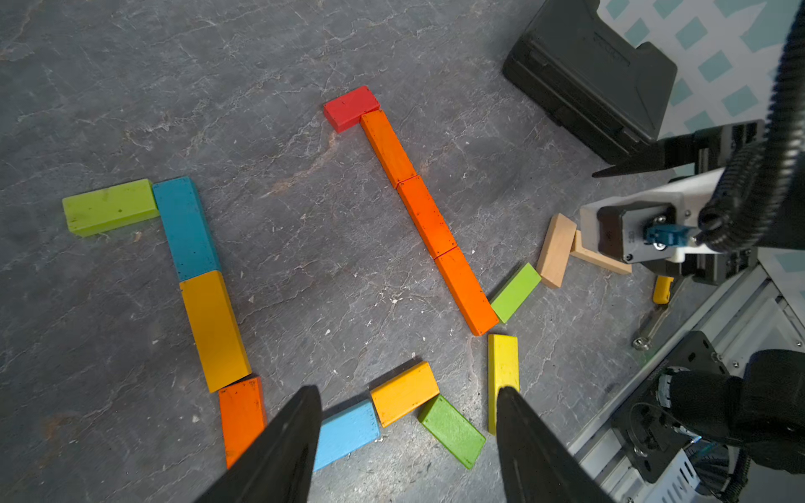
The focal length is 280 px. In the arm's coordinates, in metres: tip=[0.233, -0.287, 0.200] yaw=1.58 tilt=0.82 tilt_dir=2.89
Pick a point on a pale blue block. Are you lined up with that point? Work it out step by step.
Pale blue block: at (350, 430)
Where the gripper would land, going straight down: (354, 365)
Offset right in the image ≈ -0.002 m
Offset up in the image ≈ -0.048 m
Image right, in the arm's axes = (cos(yaw), sin(yaw)) = (cos(1.58), sin(1.58)) = (-0.009, 1.000)
Image up, in the arm's axes = (-sin(yaw), cos(yaw)) = (-1.000, -0.009)
Move = offset right × image right + offset up × image up = -0.002 × (-0.009, 1.000) + (-0.048) × (-1.000, -0.009) = (0.048, -0.002) m
Target = tip + move = (0.233, -0.287) + (0.048, -0.002) = (0.281, -0.289) m
Length of the move = √(0.048² + (-0.002)²) = 0.048 m
Lined up (within 0.02 m)? 0.048 ≥ 0.02, so no
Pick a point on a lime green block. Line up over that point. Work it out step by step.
Lime green block: at (102, 210)
Where the gripper would land, going straight down: (354, 365)
Offset right in the image ≈ -0.219 m
Offset up in the image ≈ 0.118 m
Image right, in the arm's axes = (cos(yaw), sin(yaw)) = (cos(1.58), sin(1.58)) = (-0.009, 1.000)
Image up, in the arm's axes = (-sin(yaw), cos(yaw)) = (-1.000, -0.009)
Move = offset right × image right + offset up × image up = -0.219 × (-0.009, 1.000) + 0.118 × (-1.000, -0.009) = (-0.116, -0.220) m
Target = tip + move = (0.233, -0.287) + (-0.116, -0.220) = (0.117, -0.507) m
Length of the move = √((-0.116)² + (-0.220)²) = 0.249 m
Lined up to begin with (within 0.02 m)? 0.249 ≥ 0.02, so no
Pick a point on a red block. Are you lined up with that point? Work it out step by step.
Red block: at (345, 110)
Where the gripper would land, going straight down: (354, 365)
Offset right in the image ≈ -0.026 m
Offset up in the image ≈ 0.257 m
Image right, in the arm's axes = (cos(yaw), sin(yaw)) = (cos(1.58), sin(1.58)) = (-0.009, 1.000)
Image up, in the arm's axes = (-sin(yaw), cos(yaw)) = (-1.000, -0.009)
Move = offset right × image right + offset up × image up = -0.026 × (-0.009, 1.000) + 0.257 × (-1.000, -0.009) = (-0.257, -0.028) m
Target = tip + move = (0.233, -0.287) + (-0.257, -0.028) = (-0.024, -0.315) m
Length of the move = √((-0.257)² + (-0.028)²) = 0.259 m
Lined up (within 0.02 m)? 0.259 ≥ 0.02, so no
